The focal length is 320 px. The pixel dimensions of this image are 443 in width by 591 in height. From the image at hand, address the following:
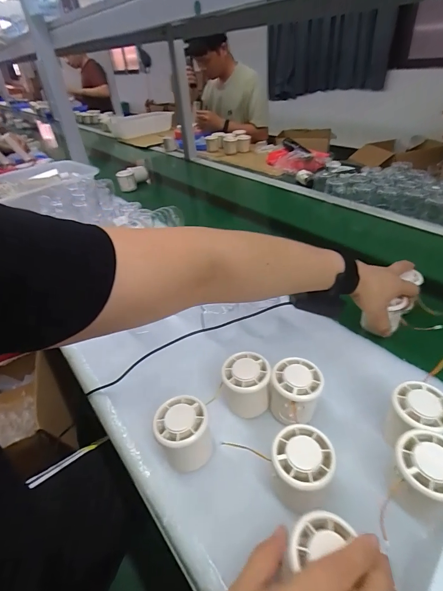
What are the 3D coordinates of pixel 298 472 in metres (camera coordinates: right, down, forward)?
(0.065, 0.149, 0.280)

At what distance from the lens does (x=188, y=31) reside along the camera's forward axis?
94.8cm

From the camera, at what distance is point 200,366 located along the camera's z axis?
452mm

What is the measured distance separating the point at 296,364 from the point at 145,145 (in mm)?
1626

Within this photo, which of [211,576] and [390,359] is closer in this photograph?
[211,576]

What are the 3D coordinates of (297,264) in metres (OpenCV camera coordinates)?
(0.081, -0.033, 0.342)

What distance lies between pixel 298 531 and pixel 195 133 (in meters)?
1.78

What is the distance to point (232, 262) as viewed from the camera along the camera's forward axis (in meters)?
0.32

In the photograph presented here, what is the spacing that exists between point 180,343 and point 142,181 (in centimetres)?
83.2

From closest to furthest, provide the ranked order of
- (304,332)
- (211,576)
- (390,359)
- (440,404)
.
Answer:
(211,576) → (440,404) → (390,359) → (304,332)

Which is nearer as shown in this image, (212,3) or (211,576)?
(211,576)

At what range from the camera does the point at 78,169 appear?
1.06 metres

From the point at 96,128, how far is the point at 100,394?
7.677 ft

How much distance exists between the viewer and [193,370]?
44.8 centimetres

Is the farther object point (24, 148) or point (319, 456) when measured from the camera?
point (24, 148)

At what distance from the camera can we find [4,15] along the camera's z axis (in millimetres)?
1274

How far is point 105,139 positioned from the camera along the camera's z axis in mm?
2159

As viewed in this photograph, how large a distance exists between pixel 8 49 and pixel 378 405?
6.399ft

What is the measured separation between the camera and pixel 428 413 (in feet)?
1.02

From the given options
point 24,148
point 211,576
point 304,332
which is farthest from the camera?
point 24,148

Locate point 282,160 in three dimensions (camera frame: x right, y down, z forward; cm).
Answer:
(21.6, -47.8, 112.3)

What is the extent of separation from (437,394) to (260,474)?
19.6 centimetres

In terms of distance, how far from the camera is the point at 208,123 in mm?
1581
